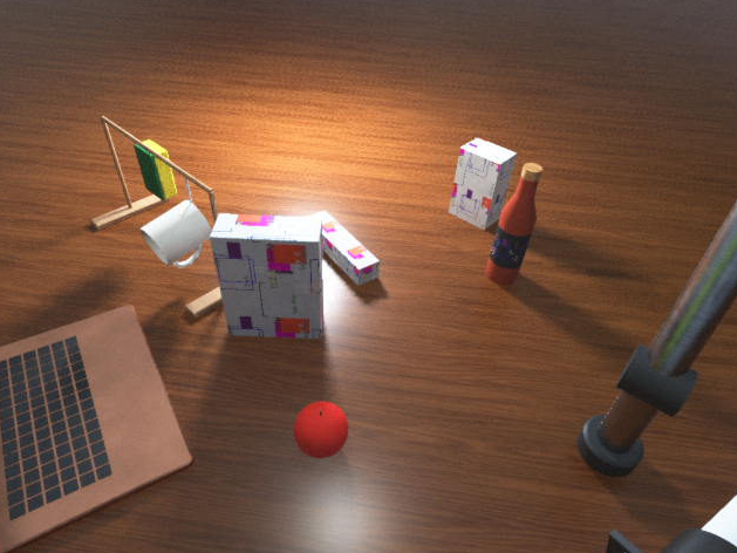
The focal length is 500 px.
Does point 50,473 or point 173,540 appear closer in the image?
point 173,540

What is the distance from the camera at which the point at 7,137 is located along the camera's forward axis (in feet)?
4.19

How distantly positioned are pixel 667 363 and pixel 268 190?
2.843 feet

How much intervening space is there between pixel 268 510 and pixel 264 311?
0.948ft

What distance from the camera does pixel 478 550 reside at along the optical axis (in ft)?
1.94

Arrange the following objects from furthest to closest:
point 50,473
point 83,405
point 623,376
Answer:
point 83,405 → point 50,473 → point 623,376

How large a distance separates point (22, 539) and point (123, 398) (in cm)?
19.4

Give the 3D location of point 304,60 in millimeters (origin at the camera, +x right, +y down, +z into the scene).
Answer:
(-230, -772, 1799)

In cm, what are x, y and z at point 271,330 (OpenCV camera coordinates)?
(-15.7, 8.8, 81.3)

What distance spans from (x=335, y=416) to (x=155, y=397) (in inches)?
10.56

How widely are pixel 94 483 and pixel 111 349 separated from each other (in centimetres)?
21.8

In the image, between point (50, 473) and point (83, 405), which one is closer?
point (50, 473)

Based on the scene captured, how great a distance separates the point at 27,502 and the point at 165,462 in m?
0.16

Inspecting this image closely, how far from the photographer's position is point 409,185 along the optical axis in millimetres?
1196

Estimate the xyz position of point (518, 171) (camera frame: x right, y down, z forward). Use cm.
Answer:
(37.8, -26.5, 127.2)

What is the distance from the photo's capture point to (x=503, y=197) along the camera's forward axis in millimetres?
1065

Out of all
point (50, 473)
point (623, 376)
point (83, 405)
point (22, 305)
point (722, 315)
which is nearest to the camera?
point (722, 315)

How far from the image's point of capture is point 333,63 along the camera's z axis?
1.79 metres

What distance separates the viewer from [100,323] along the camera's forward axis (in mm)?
810

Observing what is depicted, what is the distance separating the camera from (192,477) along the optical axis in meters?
0.64

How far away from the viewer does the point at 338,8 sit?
2.33 meters

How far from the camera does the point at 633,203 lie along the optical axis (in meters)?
1.19
